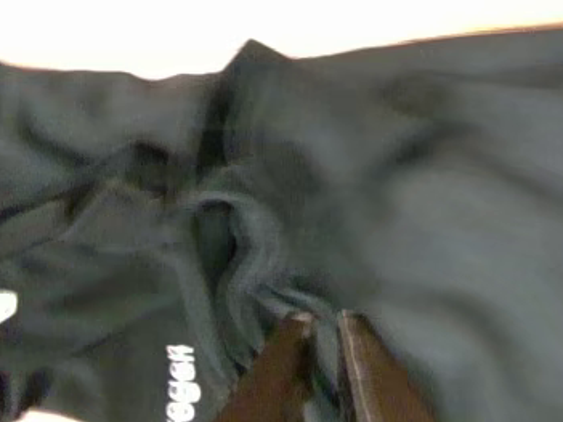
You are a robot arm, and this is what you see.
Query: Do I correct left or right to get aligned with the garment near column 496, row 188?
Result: Right.
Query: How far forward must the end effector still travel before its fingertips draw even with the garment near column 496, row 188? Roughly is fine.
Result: Around 9 cm.
